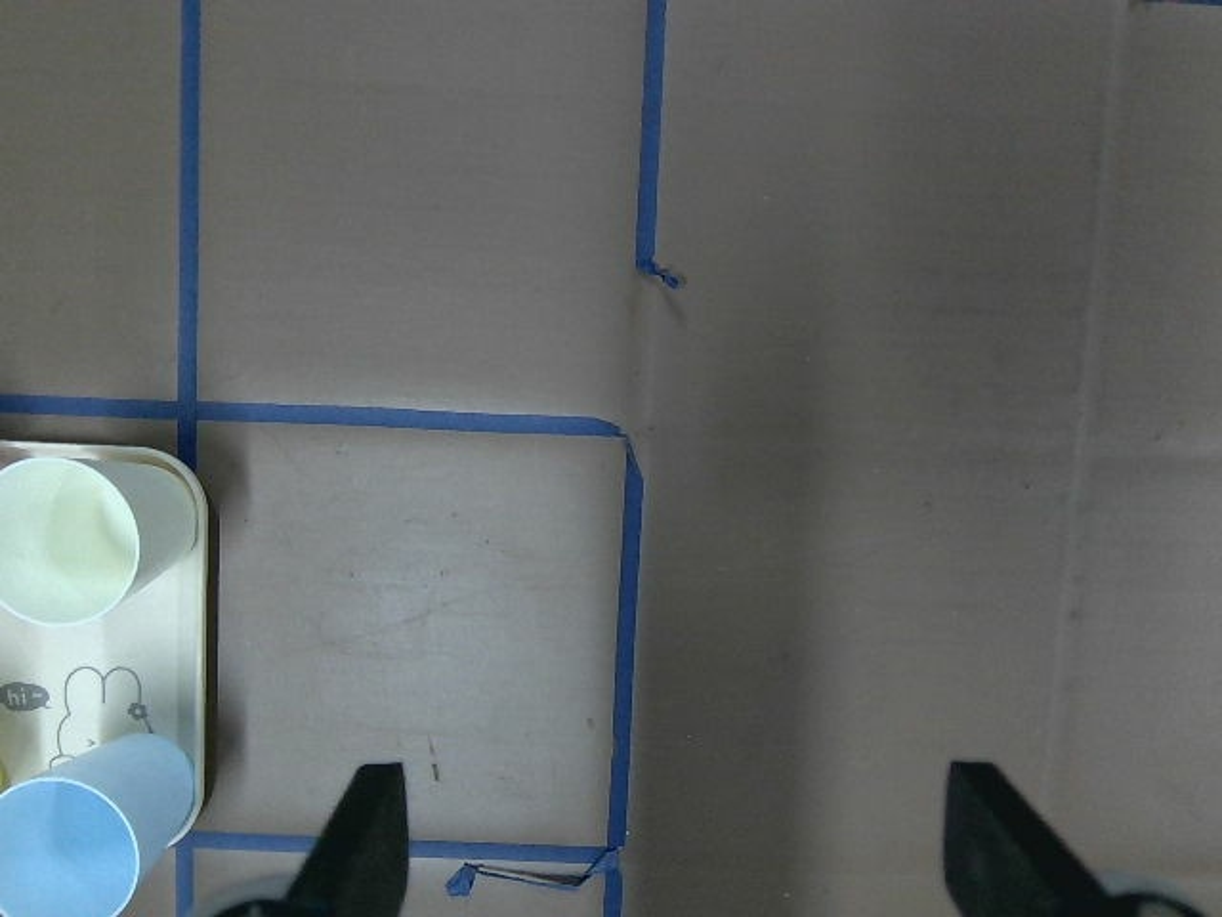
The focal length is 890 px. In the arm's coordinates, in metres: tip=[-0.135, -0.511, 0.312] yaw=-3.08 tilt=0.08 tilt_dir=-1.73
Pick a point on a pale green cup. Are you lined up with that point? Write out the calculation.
Pale green cup: pixel (67, 541)
Going straight down, the gripper lands at: (633, 547)
Gap right in the picture ≈ -0.293 m
Gap up in the picture ≈ 0.011 m
Picture right, in the arm's axes = (cos(yaw), sin(yaw)) = (cos(-3.08), sin(-3.08)) = (-0.998, -0.062)
Picture up, in the arm's axes = (-sin(yaw), cos(yaw)) = (0.062, -0.998)
Move = gap right × picture right + gap up × picture up = -0.293 × (-0.998, -0.062) + 0.011 × (0.062, -0.998) = (0.293, 0.007) m
Target = tip + move = (-0.135, -0.511) + (0.293, 0.007) = (0.158, -0.504) m
Length of the move = √(0.293² + 0.007²) = 0.293 m
Lined up (within 0.02 m)? 0.293 ≥ 0.02, so no
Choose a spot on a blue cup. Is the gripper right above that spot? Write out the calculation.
Blue cup: pixel (86, 849)
Going straight down, the gripper lands at: (633, 547)
Gap right in the picture ≈ -0.288 m
Gap up in the picture ≈ -0.150 m
Picture right, in the arm's axes = (cos(yaw), sin(yaw)) = (cos(-3.08), sin(-3.08)) = (-0.998, -0.062)
Picture up, in the arm's axes = (-sin(yaw), cos(yaw)) = (0.062, -0.998)
Move = gap right × picture right + gap up × picture up = -0.288 × (-0.998, -0.062) + (-0.150) × (0.062, -0.998) = (0.278, 0.168) m
Target = tip + move = (-0.135, -0.511) + (0.278, 0.168) = (0.143, -0.343) m
Length of the move = √(0.278² + 0.168²) = 0.325 m
Lined up (within 0.02 m)? 0.325 ≥ 0.02, so no
